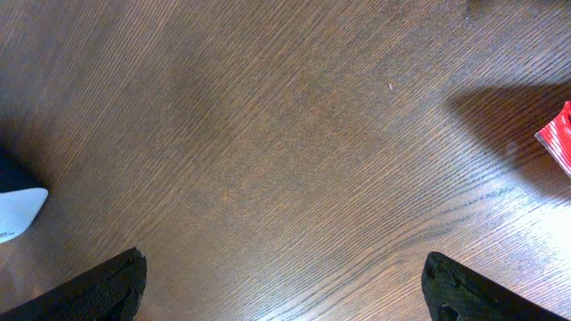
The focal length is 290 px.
required lateral move for the red snack bag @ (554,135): right
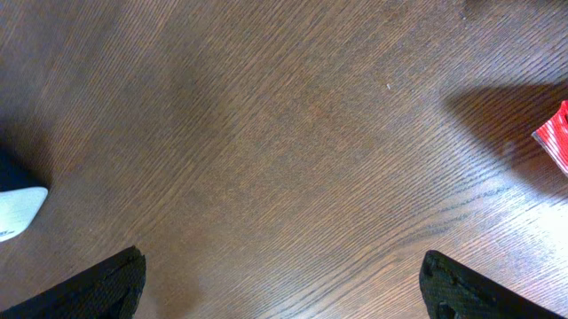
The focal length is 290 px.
required lateral move for the red snack bag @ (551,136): right
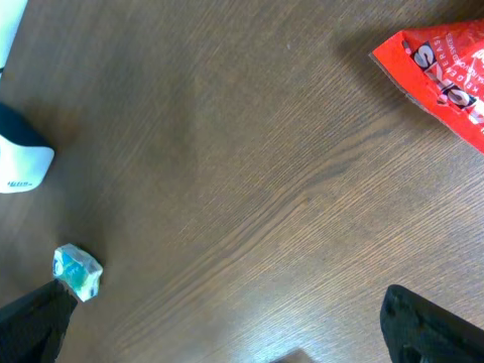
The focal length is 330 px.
required lateral move for the red snack bag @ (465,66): right
